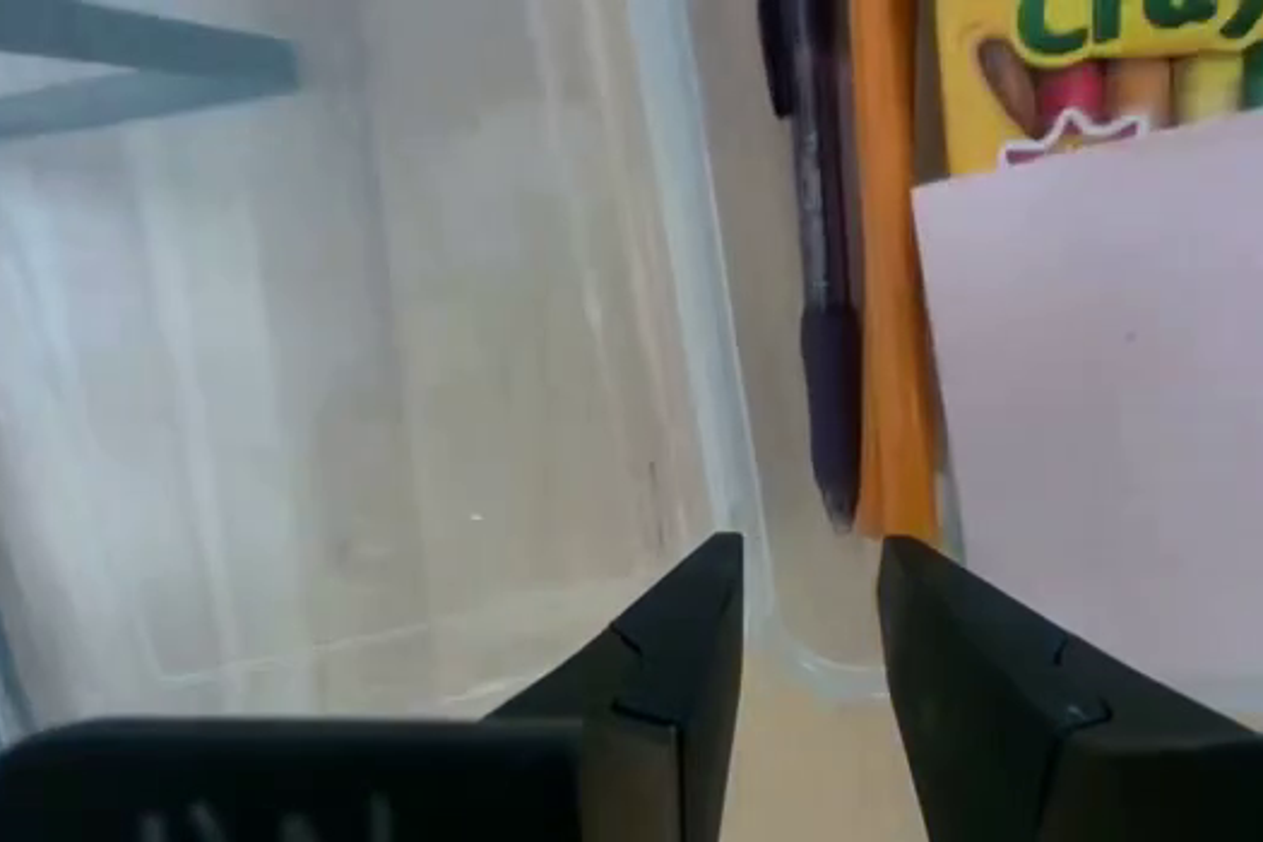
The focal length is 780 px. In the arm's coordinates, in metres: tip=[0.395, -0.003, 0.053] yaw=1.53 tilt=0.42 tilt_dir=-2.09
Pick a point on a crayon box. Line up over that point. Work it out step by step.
Crayon box: pixel (1069, 73)
Spot straight below the gripper: (863, 526)
Offset right in the image ≈ 0.030 m
Offset up in the image ≈ 0.067 m
Image right, in the arm's axes = (cos(yaw), sin(yaw)) = (cos(1.53), sin(1.53)) = (0.041, 0.999)
Image up, in the arm's axes = (-sin(yaw), cos(yaw)) = (-0.999, 0.041)
Move = offset right × image right + offset up × image up = 0.030 × (0.041, 0.999) + 0.067 × (-0.999, 0.041) = (-0.066, 0.033) m
Goal = tip + move = (0.395, -0.003) + (-0.066, 0.033) = (0.329, 0.030) m
Length of the move = √((-0.066)² + 0.033²) = 0.074 m
Lined up to begin with (within 0.02 m)? 0.074 ≥ 0.02, so no
